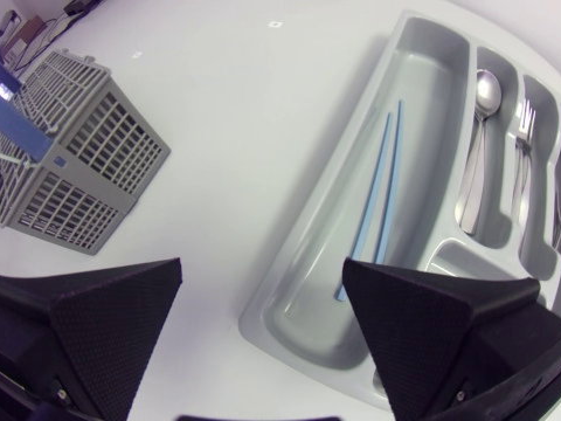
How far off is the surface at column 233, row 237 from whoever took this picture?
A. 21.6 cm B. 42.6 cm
A
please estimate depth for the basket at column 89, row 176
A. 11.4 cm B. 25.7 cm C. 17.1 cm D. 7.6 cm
C
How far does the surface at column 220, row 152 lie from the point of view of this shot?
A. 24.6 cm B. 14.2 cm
A
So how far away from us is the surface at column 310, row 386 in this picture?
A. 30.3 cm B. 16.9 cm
B
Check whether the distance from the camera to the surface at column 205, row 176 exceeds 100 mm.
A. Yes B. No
A
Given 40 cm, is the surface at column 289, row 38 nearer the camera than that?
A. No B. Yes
B
